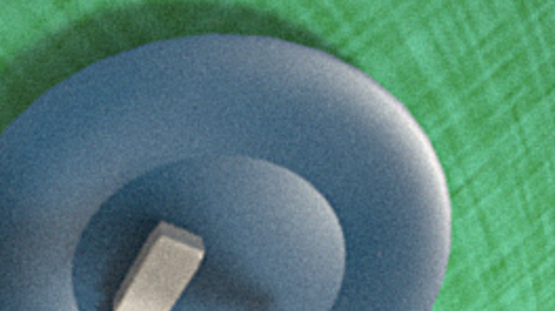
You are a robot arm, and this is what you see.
Between the point at (301, 307) and the point at (120, 236), the one that lies farther from the camera is the point at (301, 307).
Between the plate located at (265, 206) and the point at (276, 78), the one that lies farther from the camera is the plate located at (265, 206).
Between the point at (343, 272) and the plug located at (154, 282), the one that lies farther from the camera is the point at (343, 272).
Between the point at (137, 32) and the point at (120, 259), the one that lies farther from the camera is the point at (120, 259).
The point at (99, 55) has a depth from the camera of 12.6 centimeters.
Going straight from the plug located at (154, 282) to the point at (301, 307) covers 6.0 centimeters.
